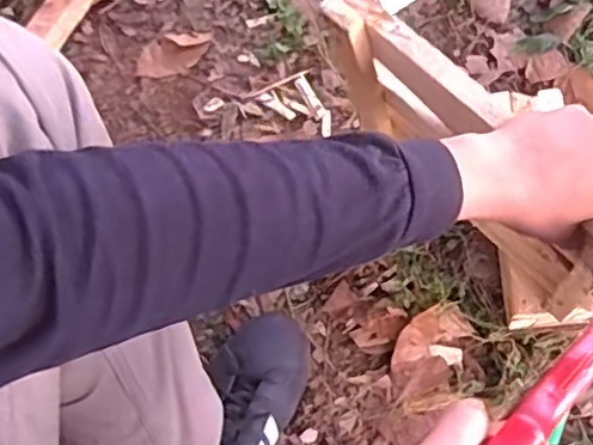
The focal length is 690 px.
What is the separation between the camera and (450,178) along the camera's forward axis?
1.284 ft

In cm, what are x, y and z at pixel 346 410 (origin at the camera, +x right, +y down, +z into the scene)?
(5.5, 19.5, 71.8)

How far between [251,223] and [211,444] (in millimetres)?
287

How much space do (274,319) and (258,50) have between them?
353 millimetres

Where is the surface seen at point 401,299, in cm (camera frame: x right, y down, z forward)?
(11.2, 8.1, 71.5)

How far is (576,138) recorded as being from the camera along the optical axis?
1.321ft

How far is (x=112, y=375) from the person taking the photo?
499 mm

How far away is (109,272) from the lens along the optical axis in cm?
33.1

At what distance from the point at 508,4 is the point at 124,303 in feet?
2.155

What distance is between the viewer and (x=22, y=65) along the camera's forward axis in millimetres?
399

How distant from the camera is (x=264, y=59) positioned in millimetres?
887

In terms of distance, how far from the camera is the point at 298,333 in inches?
28.76

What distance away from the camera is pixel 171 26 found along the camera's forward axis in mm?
930

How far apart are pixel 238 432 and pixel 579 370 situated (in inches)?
15.84

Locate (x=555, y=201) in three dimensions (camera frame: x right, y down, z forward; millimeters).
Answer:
(162, -13, 406)

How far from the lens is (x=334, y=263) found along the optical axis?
1.261 feet

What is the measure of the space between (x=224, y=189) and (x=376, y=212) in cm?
7.9
